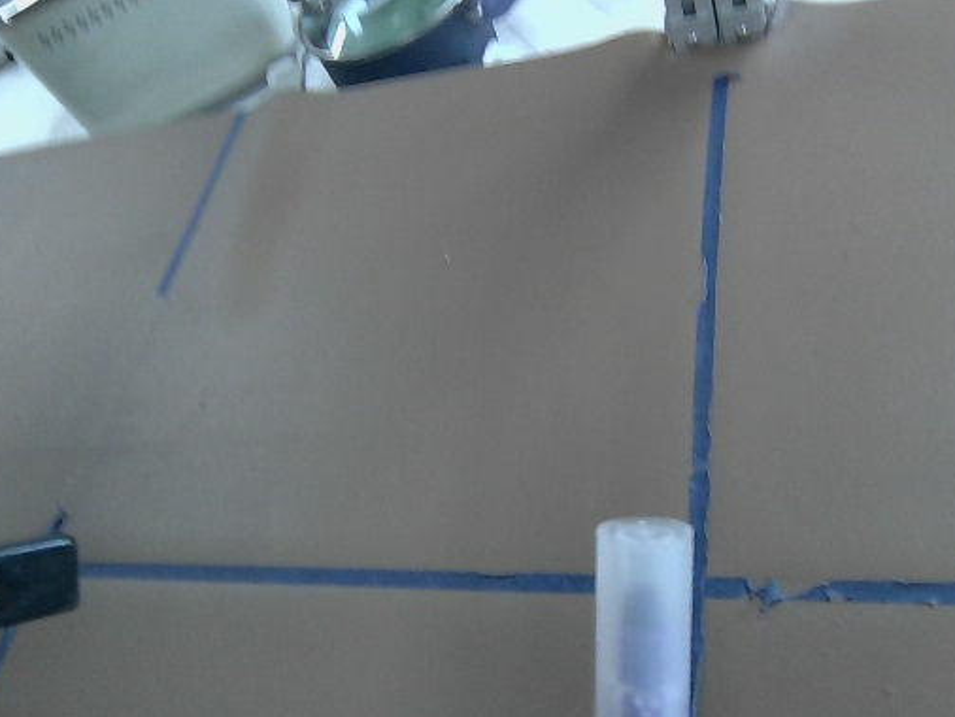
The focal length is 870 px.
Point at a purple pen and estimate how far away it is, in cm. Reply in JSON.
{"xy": [642, 580], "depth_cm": 13.0}
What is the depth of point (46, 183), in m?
0.766
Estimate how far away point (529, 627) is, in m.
0.412
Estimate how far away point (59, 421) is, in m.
0.595
